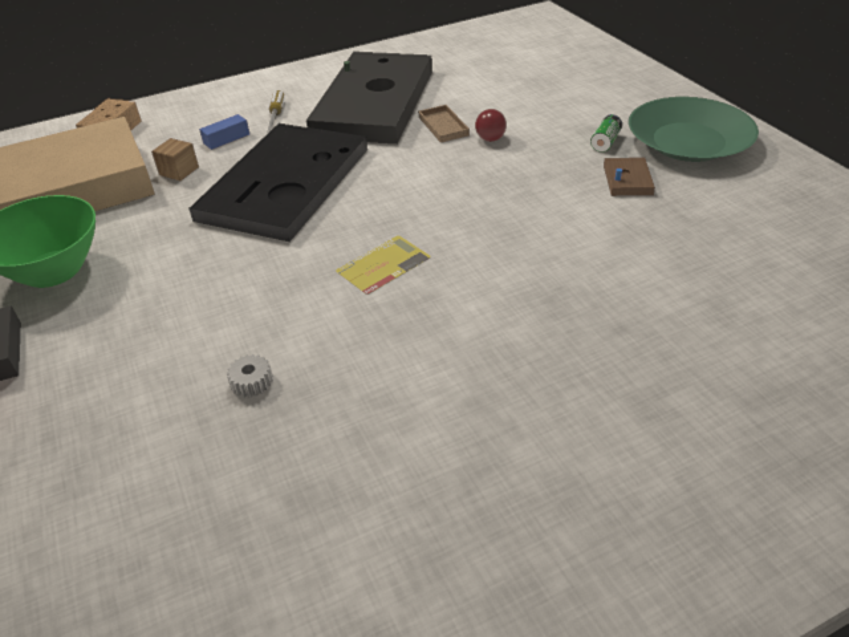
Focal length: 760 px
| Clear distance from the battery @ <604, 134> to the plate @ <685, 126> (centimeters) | 0.8cm |
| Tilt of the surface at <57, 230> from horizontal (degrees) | 55° |
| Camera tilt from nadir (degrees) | 48° |
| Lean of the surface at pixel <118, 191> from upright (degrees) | 0° |
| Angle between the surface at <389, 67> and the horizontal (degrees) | 3° |
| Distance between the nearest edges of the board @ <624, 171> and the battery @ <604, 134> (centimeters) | 2.7cm |
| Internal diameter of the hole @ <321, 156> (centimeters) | 2.4cm |
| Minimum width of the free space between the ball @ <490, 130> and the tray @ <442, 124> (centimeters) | 1.1cm |
